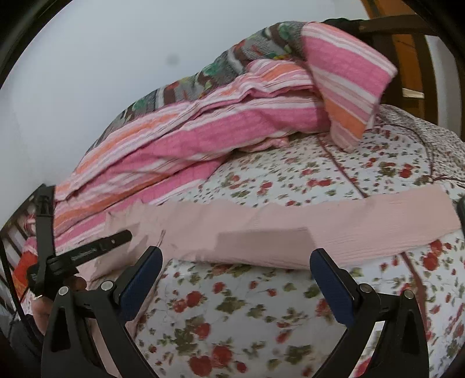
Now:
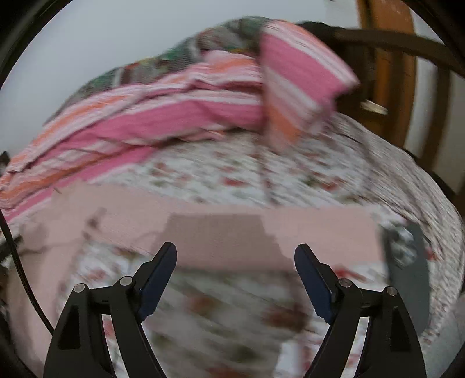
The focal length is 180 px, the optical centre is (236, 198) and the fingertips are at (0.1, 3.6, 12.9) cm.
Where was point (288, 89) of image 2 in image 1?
[345, 87]
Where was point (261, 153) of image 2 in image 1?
[331, 152]
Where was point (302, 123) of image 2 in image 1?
[367, 118]
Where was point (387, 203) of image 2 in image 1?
[453, 180]
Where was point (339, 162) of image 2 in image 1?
[402, 150]
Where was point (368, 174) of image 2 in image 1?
[430, 157]
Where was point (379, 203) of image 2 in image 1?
[447, 181]
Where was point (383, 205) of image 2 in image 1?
[451, 182]
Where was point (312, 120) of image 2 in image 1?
[371, 114]
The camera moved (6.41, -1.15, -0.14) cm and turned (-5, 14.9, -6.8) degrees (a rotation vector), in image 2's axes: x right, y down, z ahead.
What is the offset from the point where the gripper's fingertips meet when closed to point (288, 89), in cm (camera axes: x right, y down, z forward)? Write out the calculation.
In image 1: (345, 87)
Lens distortion: too large to triangulate
Depth ≈ 25.4 cm
Right of the camera ≈ 8.8 cm
Down from the camera ≈ -18.3 cm
Offset = (right, down, depth) - fingertips = (8.8, -18.3, 25.4) - (0.1, 3.6, 12.9) = (8.7, -21.9, 12.5) cm
Would the fingertips close on that exact spot? no
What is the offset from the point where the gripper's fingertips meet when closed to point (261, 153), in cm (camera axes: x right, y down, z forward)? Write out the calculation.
In image 1: (331, 152)
Lens distortion: too large to triangulate
Depth ≈ 35.2 cm
Right of the camera ≈ 5.2 cm
Down from the camera ≈ -9.1 cm
Offset = (right, down, depth) - fingertips = (5.2, -9.1, 35.2) - (0.1, 3.6, 12.9) = (5.1, -12.7, 22.3) cm
Would the fingertips close on that exact spot? no
